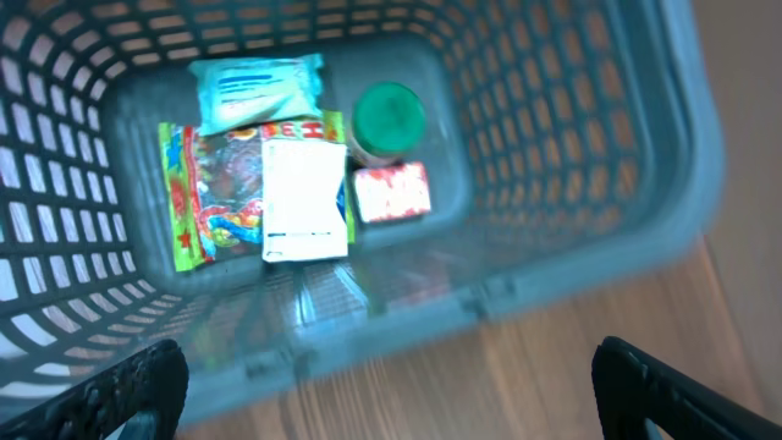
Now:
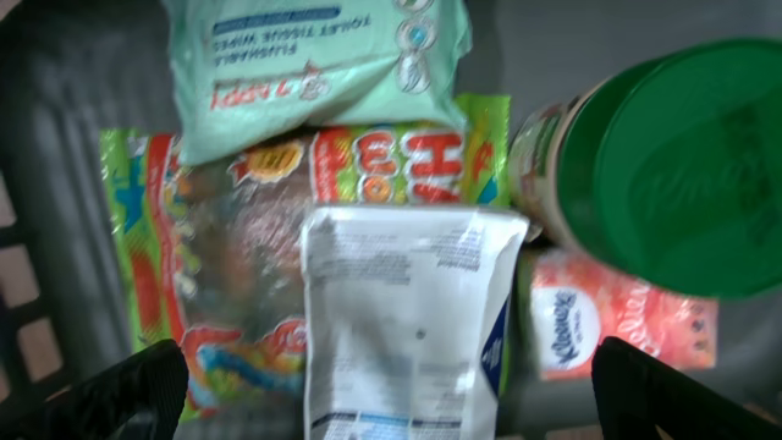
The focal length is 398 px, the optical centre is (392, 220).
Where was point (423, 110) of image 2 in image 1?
[305, 110]
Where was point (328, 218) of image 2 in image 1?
[272, 144]
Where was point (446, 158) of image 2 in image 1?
[316, 131]
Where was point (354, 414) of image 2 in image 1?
[285, 234]
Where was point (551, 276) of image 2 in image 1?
[363, 176]
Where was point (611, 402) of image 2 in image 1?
on the gripper
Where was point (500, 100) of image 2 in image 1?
[337, 113]
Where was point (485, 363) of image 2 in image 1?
[338, 204]
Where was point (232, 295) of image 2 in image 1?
[226, 190]
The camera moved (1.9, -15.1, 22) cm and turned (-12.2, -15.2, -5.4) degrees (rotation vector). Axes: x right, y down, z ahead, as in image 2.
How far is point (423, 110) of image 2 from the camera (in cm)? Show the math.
In image 1: (305, 110)
Lens distortion: small
Corrected for the turn = (305, 110) rotated by (12.2, 15.2, 5.4) degrees = (425, 11)
Parallax in y = 11 - 110 = -99 px
Pixels from centre = 11 - 220 = -209 px
Depth = (focal length * move down - pixels from centre * move ahead) / parallax = (398 * (-15.1) - (-209) * 22) / (-99) = (-6009.8 - (-4598)) / (-99) = -1411.8 / (-99) = 14.3 cm
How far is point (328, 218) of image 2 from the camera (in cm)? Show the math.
In image 1: (272, 144)
Lens distortion: small
Corrected for the turn = (272, 144) rotated by (12.2, 15.2, 5.4) degrees = (389, 49)
Parallax in y = 49 - 218 = -169 px
Pixels from centre = 49 - 220 = -171 px
Depth = (focal length * move down - pixels from centre * move ahead) / parallax = (398 * (-15.1) - (-171) * 22) / (-169) = (-6009.8 - (-3762)) / (-169) = -2247.8 / (-169) = 13.3 cm
